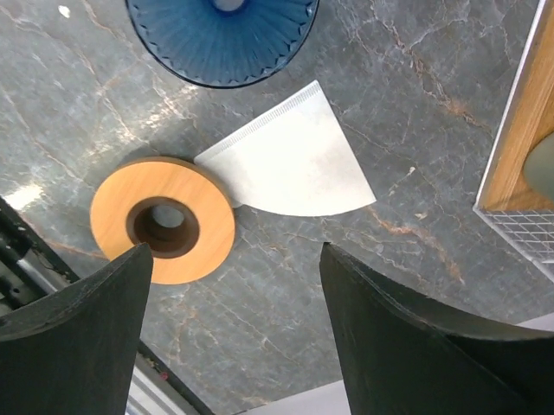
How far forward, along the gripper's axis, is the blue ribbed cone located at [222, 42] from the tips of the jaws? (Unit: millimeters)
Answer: 141
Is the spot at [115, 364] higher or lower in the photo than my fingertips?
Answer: Lower.
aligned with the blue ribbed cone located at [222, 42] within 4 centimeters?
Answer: Yes.
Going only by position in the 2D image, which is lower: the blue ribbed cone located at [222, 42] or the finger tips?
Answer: The finger tips.
